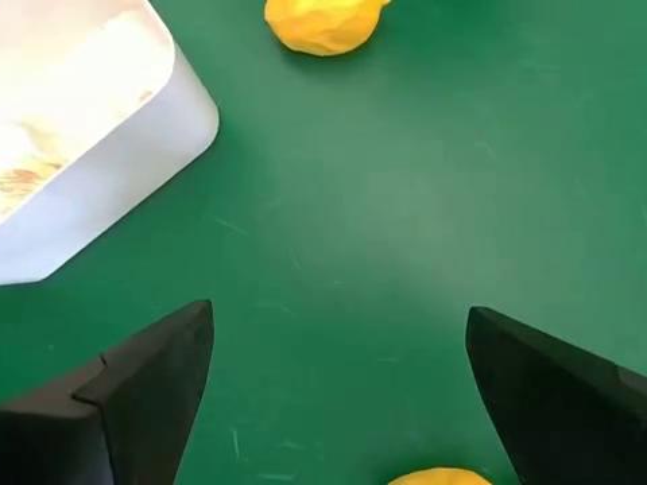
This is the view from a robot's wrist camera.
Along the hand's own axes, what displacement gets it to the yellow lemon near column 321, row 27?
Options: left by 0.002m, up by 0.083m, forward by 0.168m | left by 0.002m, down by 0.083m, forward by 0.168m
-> left by 0.002m, up by 0.083m, forward by 0.168m
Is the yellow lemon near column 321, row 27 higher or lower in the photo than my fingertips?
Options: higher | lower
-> higher
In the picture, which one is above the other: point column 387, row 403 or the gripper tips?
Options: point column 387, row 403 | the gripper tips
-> the gripper tips
